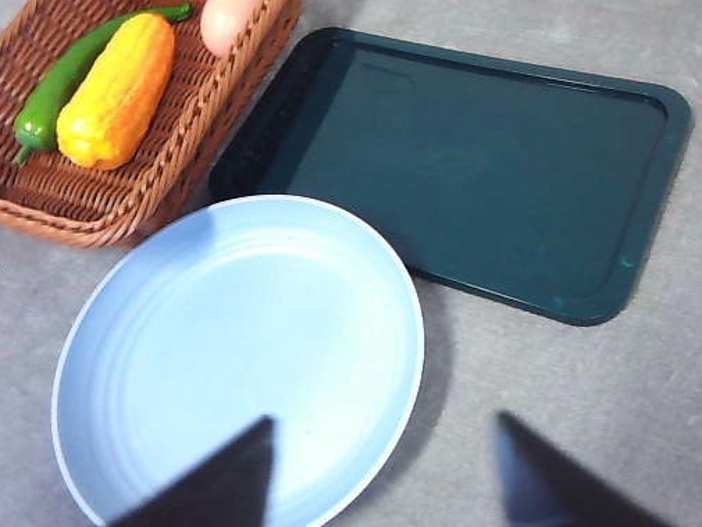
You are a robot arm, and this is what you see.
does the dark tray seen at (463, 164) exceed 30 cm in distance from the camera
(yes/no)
yes
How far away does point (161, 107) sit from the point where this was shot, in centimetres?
44.7
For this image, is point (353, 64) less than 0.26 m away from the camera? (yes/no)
no
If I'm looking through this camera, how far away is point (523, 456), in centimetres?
9.7
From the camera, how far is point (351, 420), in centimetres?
31.5
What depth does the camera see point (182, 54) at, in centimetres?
46.5
